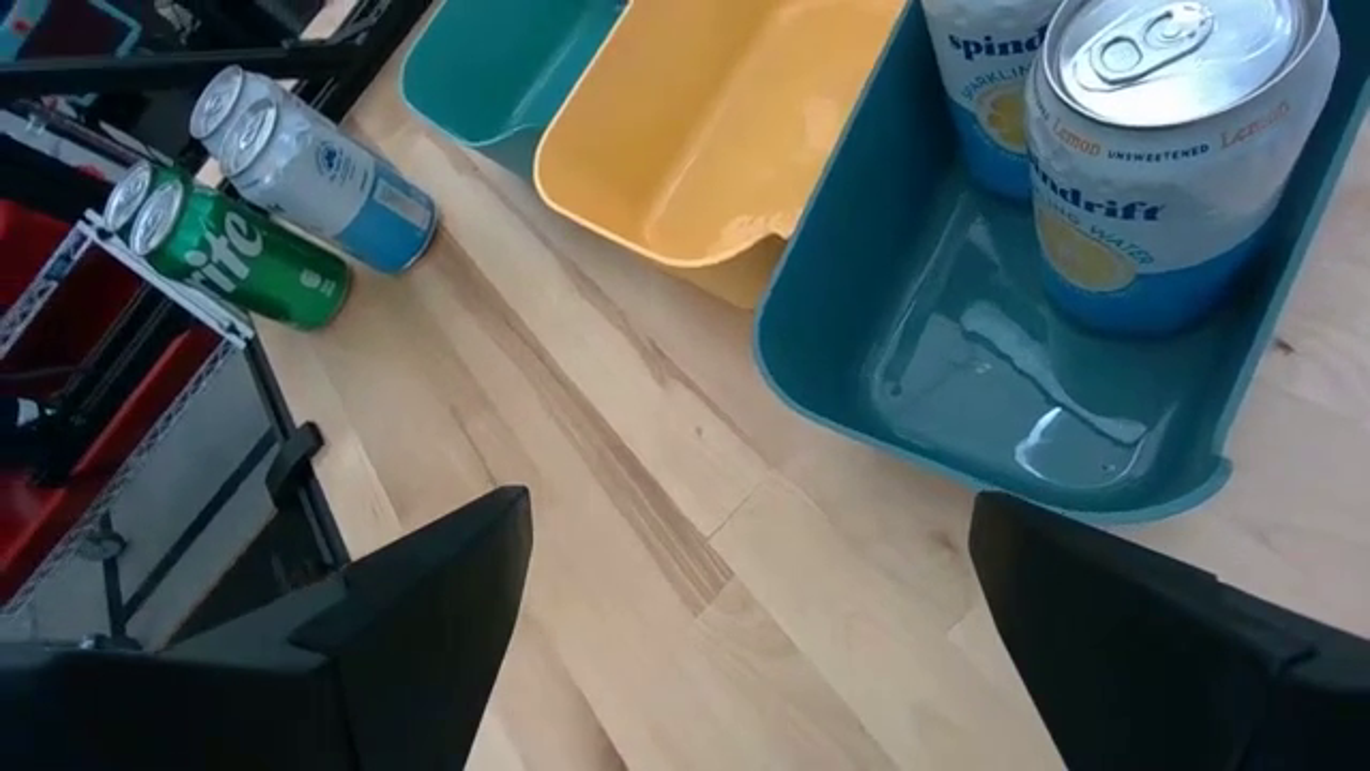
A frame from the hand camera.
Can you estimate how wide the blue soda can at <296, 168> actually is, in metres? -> 0.060 m
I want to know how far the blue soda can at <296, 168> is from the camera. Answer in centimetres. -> 40.5 cm
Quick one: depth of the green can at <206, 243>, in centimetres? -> 43.3 cm
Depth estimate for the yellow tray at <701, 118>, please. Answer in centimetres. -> 38.8 cm
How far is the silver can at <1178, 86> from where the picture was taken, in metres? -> 0.160 m
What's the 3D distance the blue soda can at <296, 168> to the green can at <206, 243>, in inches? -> 3.4 in
